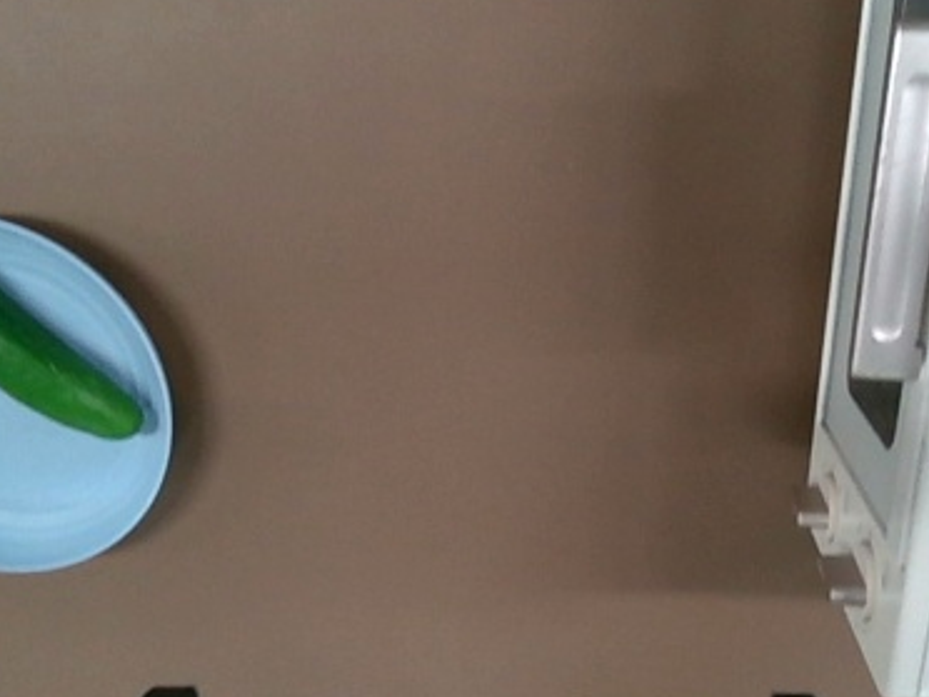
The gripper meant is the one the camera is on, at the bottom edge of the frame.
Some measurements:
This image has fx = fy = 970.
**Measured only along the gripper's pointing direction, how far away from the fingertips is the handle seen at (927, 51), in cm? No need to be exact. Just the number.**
20

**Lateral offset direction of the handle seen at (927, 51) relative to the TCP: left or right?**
right

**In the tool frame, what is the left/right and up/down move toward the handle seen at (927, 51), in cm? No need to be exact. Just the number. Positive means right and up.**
(14, 14)

